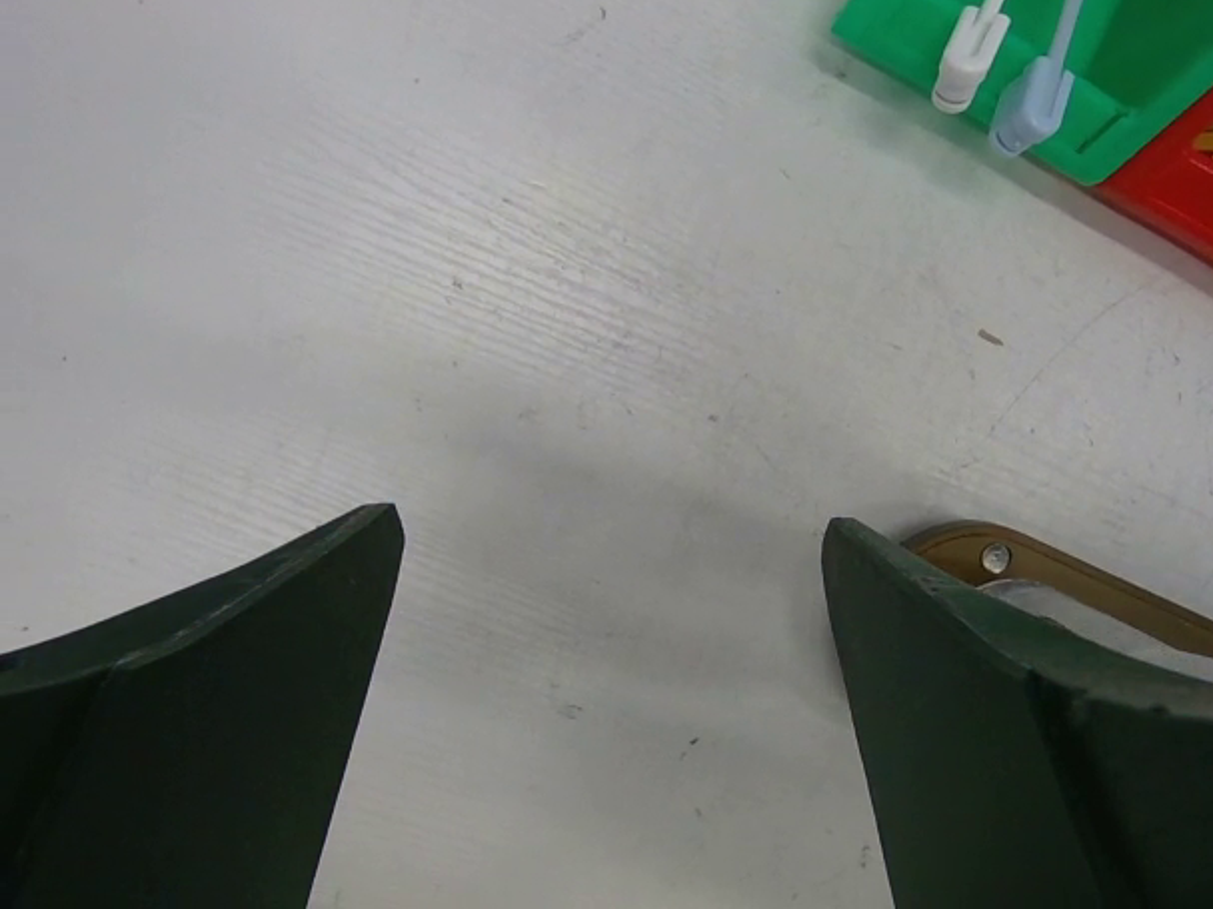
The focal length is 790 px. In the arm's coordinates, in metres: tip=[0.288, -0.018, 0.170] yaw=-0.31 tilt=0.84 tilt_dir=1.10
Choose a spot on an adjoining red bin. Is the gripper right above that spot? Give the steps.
Adjoining red bin: pixel (1170, 188)
Where the gripper would land: (557, 457)
Error right in the picture ~ 0.226 m
Error up in the picture ~ 0.103 m
Picture right, in the arm's axes = (cos(yaw), sin(yaw)) = (cos(-0.31), sin(-0.31)) = (0.952, -0.305)
Picture up, in the arm's axes = (-sin(yaw), cos(yaw)) = (0.305, 0.952)
Move = error right * picture right + error up * picture up = 0.226 * (0.952, -0.305) + 0.103 * (0.305, 0.952) = (0.247, 0.029) m
Target = tip + move = (0.288, -0.018) + (0.247, 0.029) = (0.535, 0.011) m
Distance to move = sqrt(0.247**2 + 0.029**2) = 0.249 m
Lined up (within 0.02 m)? 0.249 >= 0.02, so no
